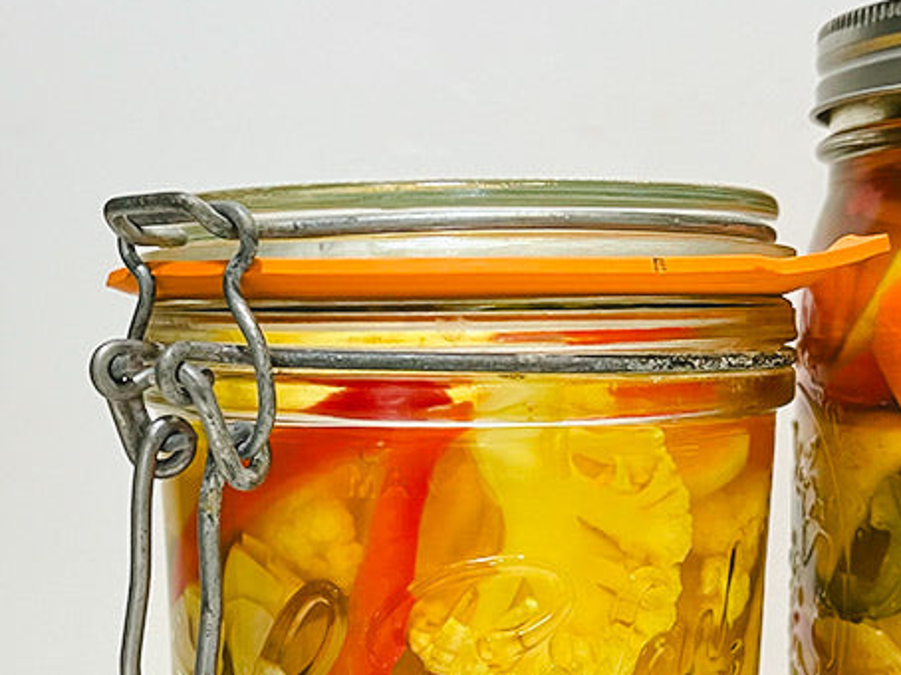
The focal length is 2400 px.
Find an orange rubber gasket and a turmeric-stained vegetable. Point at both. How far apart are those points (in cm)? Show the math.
Orange rubber gasket: at (513, 276), depth ≈ 34.2 cm
Turmeric-stained vegetable: at (562, 564), depth ≈ 35.9 cm
Offset in the image plane ≈ 4.2 cm
Depth offset = 35.9 - 34.2 = 1.7 cm
Distance = √(offset in the image plane² + depth offset²) = √(4.2² + 1.7²) = 4.5 cm
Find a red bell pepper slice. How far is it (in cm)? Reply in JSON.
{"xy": [366, 602], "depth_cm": 35.9}
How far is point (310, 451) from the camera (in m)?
0.361
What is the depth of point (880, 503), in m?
0.390
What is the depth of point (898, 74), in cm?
37.4
